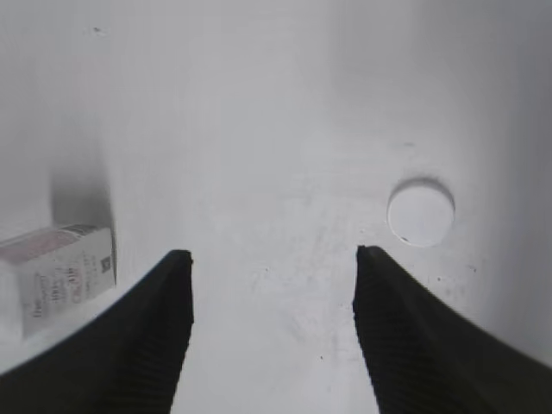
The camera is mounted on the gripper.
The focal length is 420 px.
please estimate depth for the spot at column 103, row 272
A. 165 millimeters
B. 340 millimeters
B. 340 millimeters
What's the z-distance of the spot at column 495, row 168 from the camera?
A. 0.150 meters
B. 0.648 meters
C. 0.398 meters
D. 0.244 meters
D. 0.244 meters
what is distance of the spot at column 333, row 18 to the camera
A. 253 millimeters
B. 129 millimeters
A. 253 millimeters
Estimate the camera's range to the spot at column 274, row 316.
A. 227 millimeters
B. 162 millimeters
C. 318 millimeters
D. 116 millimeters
C. 318 millimeters
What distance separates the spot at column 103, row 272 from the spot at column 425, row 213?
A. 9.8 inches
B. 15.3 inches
A. 9.8 inches
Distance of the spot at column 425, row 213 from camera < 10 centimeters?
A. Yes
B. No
B. No
